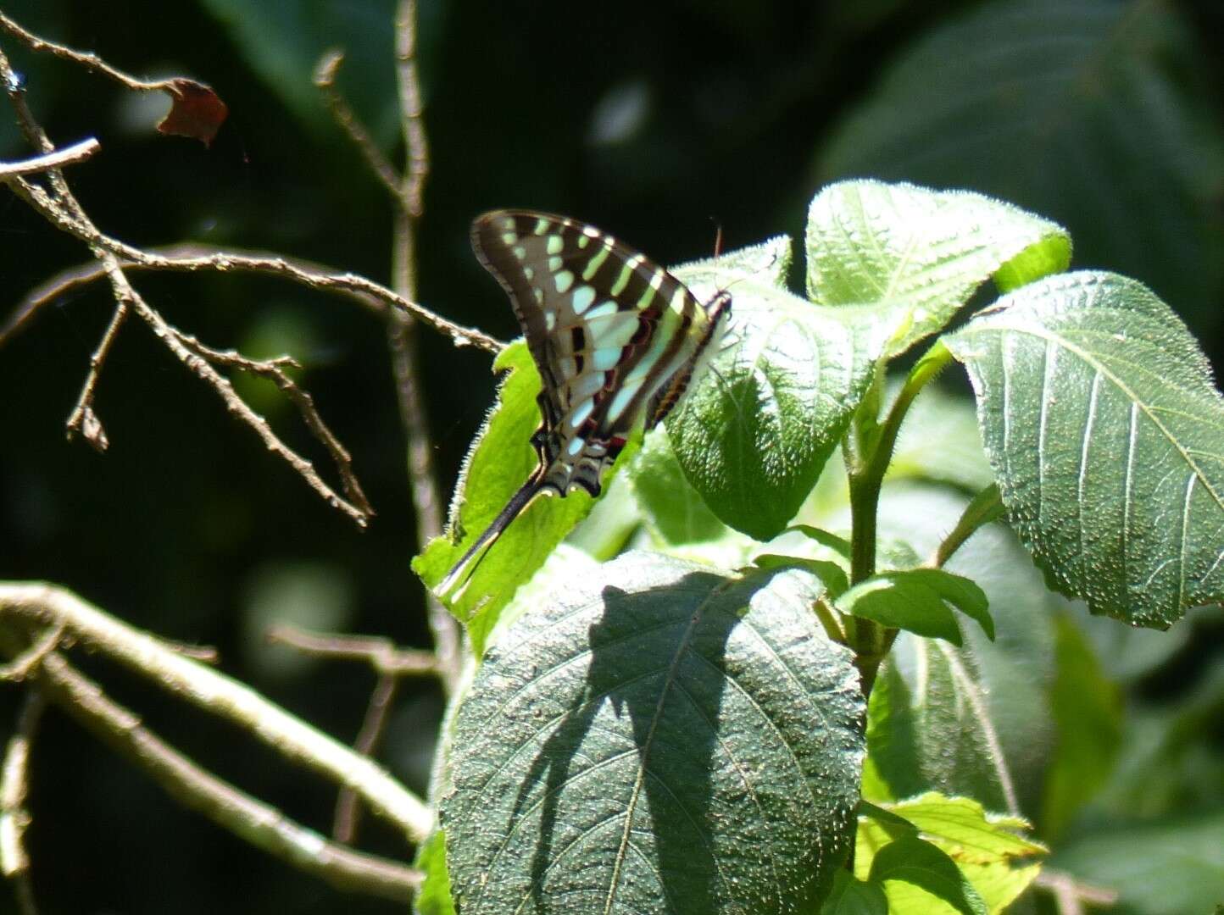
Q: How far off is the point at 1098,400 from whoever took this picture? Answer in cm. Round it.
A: The depth is 25 cm.
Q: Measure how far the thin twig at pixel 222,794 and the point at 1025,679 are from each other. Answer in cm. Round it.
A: Somewhere around 14 cm.
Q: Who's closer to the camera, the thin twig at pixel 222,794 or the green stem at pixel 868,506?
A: The green stem is nearer.
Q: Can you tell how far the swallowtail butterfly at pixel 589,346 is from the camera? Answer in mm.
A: Somewhere near 284 mm.
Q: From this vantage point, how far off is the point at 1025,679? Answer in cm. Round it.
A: Approximately 35 cm.
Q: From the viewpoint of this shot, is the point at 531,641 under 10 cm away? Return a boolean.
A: false
